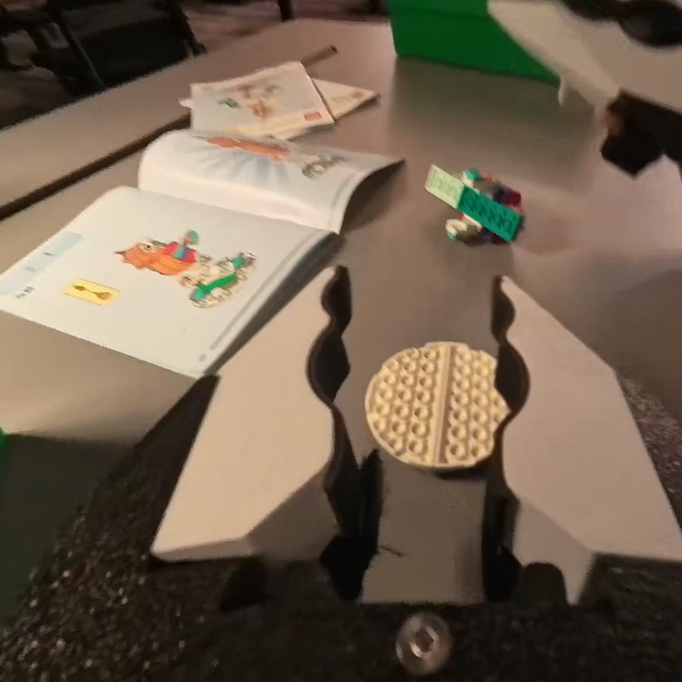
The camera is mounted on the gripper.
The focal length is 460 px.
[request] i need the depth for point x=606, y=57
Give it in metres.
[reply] 0.158 m
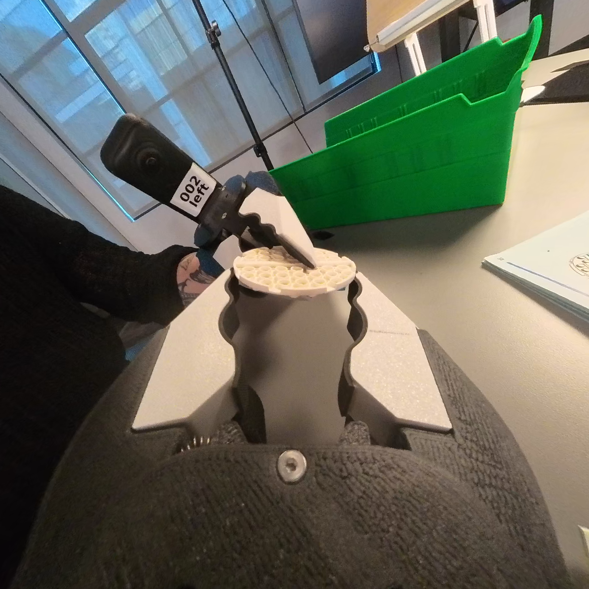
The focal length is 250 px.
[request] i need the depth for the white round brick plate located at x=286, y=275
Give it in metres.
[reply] 0.124 m
